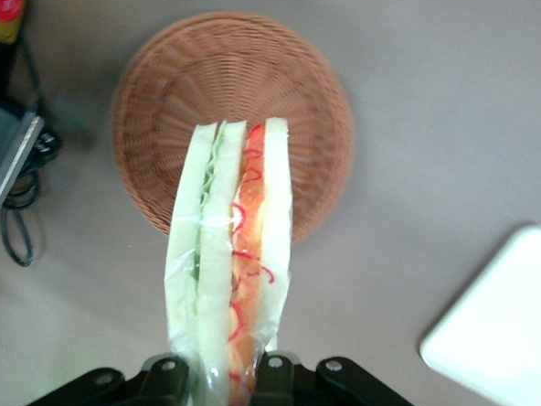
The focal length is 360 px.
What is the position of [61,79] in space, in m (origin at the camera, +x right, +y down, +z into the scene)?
(-0.281, -0.167, 0.482)

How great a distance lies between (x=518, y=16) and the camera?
1.347 ft

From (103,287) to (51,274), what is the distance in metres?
0.088

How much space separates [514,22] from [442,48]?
8.0cm

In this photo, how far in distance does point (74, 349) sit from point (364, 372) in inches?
25.92

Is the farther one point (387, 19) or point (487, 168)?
point (487, 168)

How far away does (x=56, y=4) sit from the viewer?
45.6cm

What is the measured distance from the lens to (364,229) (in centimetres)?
50.1

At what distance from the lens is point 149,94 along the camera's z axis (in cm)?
44.7

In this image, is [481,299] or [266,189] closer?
[266,189]

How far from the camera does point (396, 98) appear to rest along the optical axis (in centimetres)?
44.8

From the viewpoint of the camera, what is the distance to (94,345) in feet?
1.988

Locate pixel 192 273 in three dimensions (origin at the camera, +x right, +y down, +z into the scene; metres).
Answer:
(-0.028, 0.026, 0.129)

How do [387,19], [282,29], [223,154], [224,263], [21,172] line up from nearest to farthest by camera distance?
[224,263] < [223,154] < [282,29] < [387,19] < [21,172]

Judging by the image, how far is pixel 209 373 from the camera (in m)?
0.115

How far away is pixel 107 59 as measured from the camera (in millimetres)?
469

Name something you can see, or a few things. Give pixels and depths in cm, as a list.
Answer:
- tray (510,325): 51.8 cm
- empty basket (291,88): 44.6 cm
- sandwich (231,261): 12.9 cm

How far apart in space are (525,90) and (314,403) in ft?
1.599
